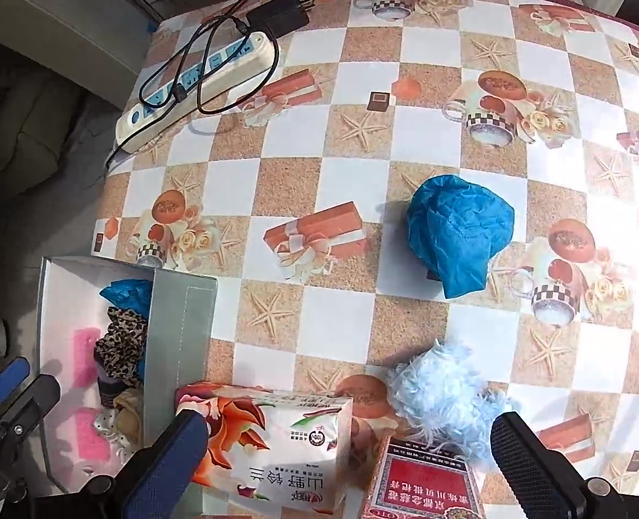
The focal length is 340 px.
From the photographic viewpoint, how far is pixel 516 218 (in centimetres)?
27.0

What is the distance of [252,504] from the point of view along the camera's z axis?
11.58 inches

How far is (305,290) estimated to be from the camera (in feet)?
1.024

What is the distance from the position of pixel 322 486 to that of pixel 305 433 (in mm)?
47

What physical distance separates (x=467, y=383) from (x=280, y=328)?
17.3 centimetres

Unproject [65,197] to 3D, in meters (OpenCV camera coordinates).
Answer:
(-1.185, -0.340, 1.262)

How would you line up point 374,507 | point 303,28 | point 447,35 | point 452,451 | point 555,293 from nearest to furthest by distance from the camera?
point 374,507
point 452,451
point 555,293
point 447,35
point 303,28

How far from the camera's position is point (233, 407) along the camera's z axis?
0.253 m

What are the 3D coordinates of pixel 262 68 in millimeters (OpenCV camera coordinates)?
(-70, -228, 357)

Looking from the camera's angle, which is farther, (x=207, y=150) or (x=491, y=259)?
(x=207, y=150)

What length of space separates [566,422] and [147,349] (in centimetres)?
37.4

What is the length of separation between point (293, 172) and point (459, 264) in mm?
185

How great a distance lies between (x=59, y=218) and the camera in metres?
1.259

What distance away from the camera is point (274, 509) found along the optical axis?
287 mm

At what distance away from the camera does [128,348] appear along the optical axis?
30.5 centimetres

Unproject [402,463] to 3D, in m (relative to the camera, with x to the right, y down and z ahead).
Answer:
(0.057, 0.141, 0.203)

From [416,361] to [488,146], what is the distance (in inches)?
8.29

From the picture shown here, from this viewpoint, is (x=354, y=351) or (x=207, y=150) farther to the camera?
(x=207, y=150)

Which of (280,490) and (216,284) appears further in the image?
(216,284)

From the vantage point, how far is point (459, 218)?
0.230m

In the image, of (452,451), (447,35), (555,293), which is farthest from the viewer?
(447,35)

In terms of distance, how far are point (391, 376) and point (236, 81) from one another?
36.0 cm

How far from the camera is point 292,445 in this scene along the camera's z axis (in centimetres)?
23.2
